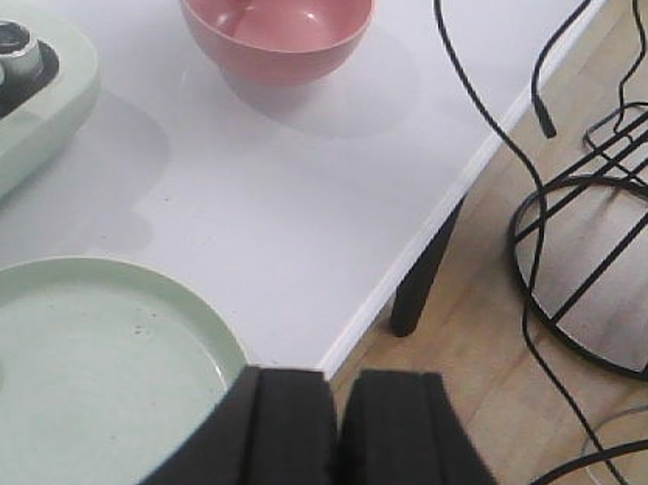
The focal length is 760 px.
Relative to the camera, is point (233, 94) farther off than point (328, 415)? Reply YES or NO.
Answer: YES
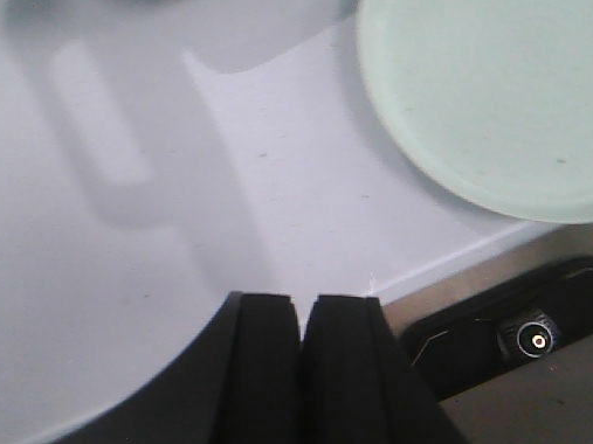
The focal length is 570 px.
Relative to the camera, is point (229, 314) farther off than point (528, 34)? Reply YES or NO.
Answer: NO
